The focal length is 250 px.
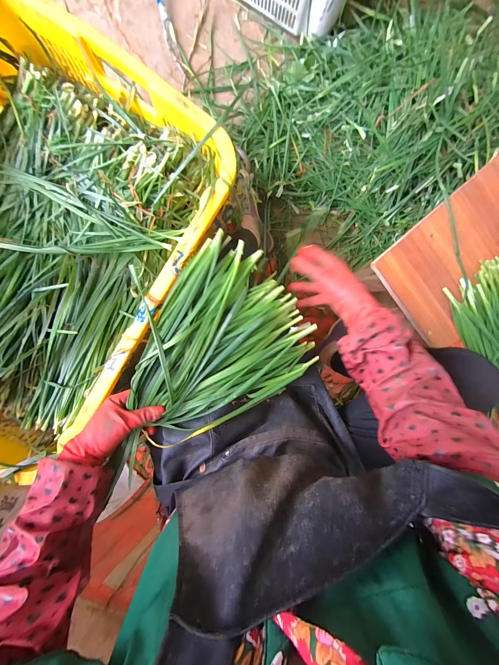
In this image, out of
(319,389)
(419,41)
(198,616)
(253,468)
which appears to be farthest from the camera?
(419,41)

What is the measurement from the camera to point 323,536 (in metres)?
0.21

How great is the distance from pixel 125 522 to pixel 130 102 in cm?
107.5

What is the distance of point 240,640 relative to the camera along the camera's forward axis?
165 mm

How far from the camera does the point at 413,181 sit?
0.68 metres

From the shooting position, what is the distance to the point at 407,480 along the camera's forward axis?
24.0cm

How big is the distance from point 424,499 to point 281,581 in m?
0.14

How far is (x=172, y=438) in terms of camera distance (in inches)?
15.19

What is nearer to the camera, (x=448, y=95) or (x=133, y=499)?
(x=448, y=95)

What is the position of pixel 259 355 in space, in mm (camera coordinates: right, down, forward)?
(16, 36, 389)

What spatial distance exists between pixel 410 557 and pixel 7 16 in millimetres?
856

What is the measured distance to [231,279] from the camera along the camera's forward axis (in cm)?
37.1

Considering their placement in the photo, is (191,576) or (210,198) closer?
(191,576)

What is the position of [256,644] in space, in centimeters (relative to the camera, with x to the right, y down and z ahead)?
(0.5, 20.9, 16.5)

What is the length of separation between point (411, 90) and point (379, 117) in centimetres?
7.4

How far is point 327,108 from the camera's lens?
0.65 metres

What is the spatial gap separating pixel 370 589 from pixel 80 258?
0.62 meters

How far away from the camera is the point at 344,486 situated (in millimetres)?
268

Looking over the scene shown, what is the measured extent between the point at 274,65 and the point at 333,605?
1127mm

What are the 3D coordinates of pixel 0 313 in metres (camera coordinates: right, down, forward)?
(-0.443, -0.034, 0.439)

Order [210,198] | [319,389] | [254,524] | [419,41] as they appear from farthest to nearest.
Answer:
[419,41], [319,389], [210,198], [254,524]

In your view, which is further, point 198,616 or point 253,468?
point 253,468

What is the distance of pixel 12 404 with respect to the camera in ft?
1.50
